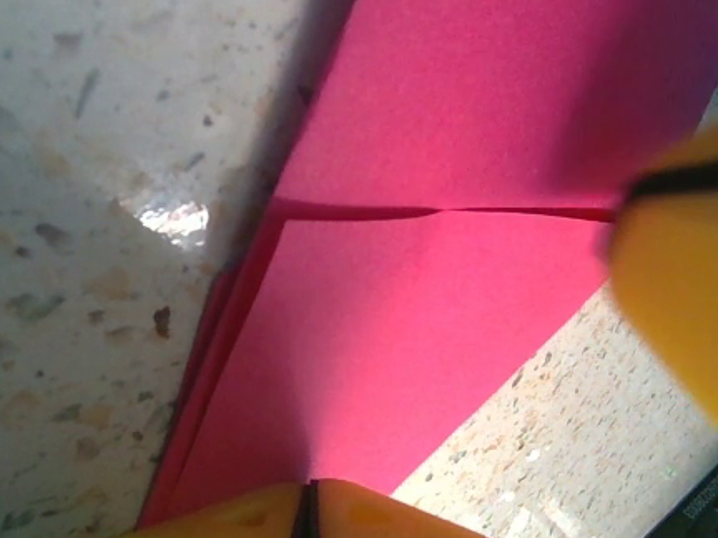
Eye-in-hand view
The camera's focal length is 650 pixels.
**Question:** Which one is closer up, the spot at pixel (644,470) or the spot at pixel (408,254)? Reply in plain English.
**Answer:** Between the spot at pixel (408,254) and the spot at pixel (644,470), the nearer to the camera turns out to be the spot at pixel (408,254).

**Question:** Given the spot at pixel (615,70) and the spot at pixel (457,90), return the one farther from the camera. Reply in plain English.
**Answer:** Seen from the camera, of the spot at pixel (615,70) and the spot at pixel (457,90) the further one is the spot at pixel (615,70).

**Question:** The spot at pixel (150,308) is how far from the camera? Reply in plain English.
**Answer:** From the look of it, the spot at pixel (150,308) is 5.9 centimeters from the camera.

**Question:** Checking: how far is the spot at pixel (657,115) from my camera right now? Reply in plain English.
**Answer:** In camera coordinates, the spot at pixel (657,115) has a depth of 11.5 centimeters.

